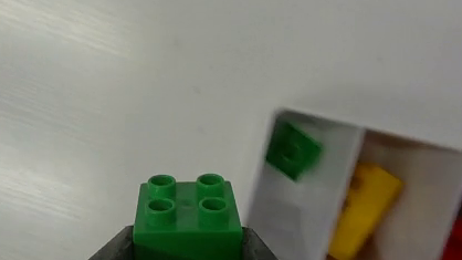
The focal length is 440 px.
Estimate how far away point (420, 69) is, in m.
0.31
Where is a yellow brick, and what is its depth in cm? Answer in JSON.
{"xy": [364, 212], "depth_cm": 27.4}
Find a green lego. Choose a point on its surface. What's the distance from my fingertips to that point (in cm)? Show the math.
Where the fingertips would meet: at (189, 236), depth ≈ 14.9 cm
Green lego: at (188, 225), depth ≈ 12.5 cm
Ahead = object depth - fingertip depth = 12.5 - 14.9 = -2.4 cm
Right of the fingertips ≈ 0.1 cm
Down from the fingertips ≈ -0.6 cm
Distance = sqrt(ahead^2 + right^2 + down^2) = sqrt((-2.4)^2 + 0.1^2 + (-0.6)^2) = 2.5 cm
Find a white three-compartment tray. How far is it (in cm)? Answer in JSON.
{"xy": [284, 229], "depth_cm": 33.3}
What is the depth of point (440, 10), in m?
0.30
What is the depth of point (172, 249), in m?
0.13
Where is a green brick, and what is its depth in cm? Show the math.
Pixel: (293, 148)
Opposite edges: (278, 170), (306, 133)
Apparent span = sqrt((306 - 278)^2 + (170 - 133)^2) = 46 px
True span ≈ 3.4 cm
Distance = focal length * true span / apparent span = 440 * 3.4 / 46 = 32.5 cm
